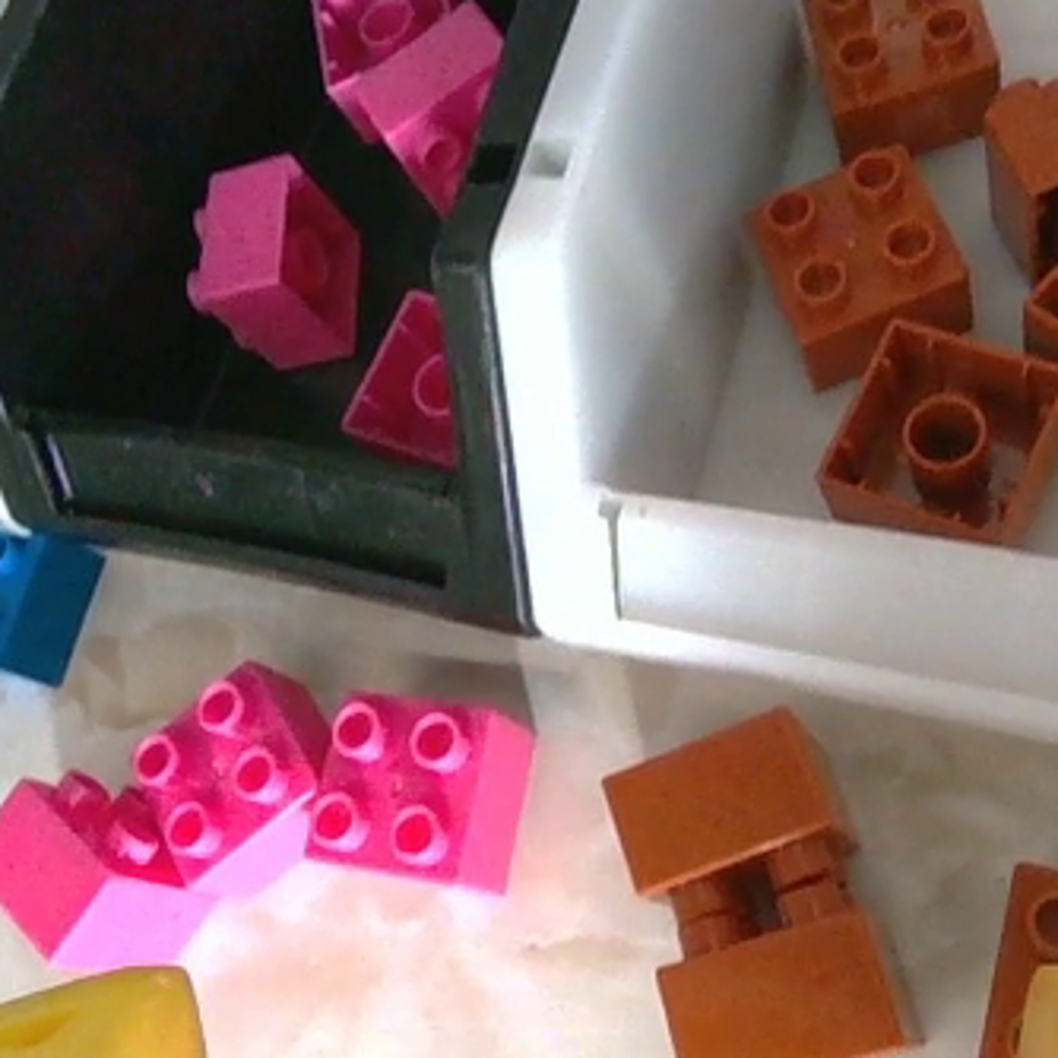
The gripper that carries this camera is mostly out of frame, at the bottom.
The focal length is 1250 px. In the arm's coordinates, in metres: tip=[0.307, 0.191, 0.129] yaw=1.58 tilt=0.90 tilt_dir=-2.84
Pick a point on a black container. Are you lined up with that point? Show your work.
Black container: pixel (150, 58)
Going straight down, the gripper lands at: (831, 1055)
Offset right in the picture ≈ -0.119 m
Offset up in the picture ≈ 0.190 m
Picture right, in the arm's axes = (cos(yaw), sin(yaw)) = (cos(1.58), sin(1.58)) = (-0.009, 1.000)
Picture up, in the arm's axes = (-sin(yaw), cos(yaw)) = (-1.000, -0.009)
Move = offset right × picture right + offset up × picture up = -0.119 × (-0.009, 1.000) + 0.190 × (-1.000, -0.009) = (-0.189, -0.121) m
New position = tip + move = (0.307, 0.191) + (-0.189, -0.121) = (0.118, 0.070) m
Length of the move = √((-0.189)² + (-0.121)²) = 0.224 m
Lined up (within 0.02 m)? 0.224 ≥ 0.02, so no
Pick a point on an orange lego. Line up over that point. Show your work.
Orange lego: pixel (853, 245)
Going straight down, the gripper lands at: (831, 1055)
Offset right in the picture ≈ 0.013 m
Offset up in the picture ≈ 0.133 m
Picture right, in the arm's axes = (cos(yaw), sin(yaw)) = (cos(1.58), sin(1.58)) = (-0.009, 1.000)
Picture up, in the arm's axes = (-sin(yaw), cos(yaw)) = (-1.000, -0.009)
Move = offset right × picture right + offset up × picture up = 0.013 × (-0.009, 1.000) + 0.133 × (-1.000, -0.009) = (-0.133, 0.012) m
New position = tip + move = (0.307, 0.191) + (-0.133, 0.012) = (0.174, 0.203) m
Length of the move = √((-0.133)² + 0.012²) = 0.134 m
Lined up before moving (within 0.02 m)? 0.134 ≥ 0.02, so no
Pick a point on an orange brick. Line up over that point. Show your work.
Orange brick: pixel (904, 49)
Going straight down, the gripper lands at: (831, 1055)
Offset right in the picture ≈ 0.027 m
Offset up in the picture ≈ 0.174 m
Picture right, in the arm's axes = (cos(yaw), sin(yaw)) = (cos(1.58), sin(1.58)) = (-0.009, 1.000)
Picture up, in the arm's axes = (-sin(yaw), cos(yaw)) = (-1.000, -0.009)
Move = offset right × picture right + offset up × picture up = 0.027 × (-0.009, 1.000) + 0.174 × (-1.000, -0.009) = (-0.174, 0.025) m
New position = tip + move = (0.307, 0.191) + (-0.174, 0.025) = (0.133, 0.216) m
Length of the move = √((-0.174)² + 0.025²) = 0.176 m
Lined up before moving (within 0.02 m)? 0.176 ≥ 0.02, so no
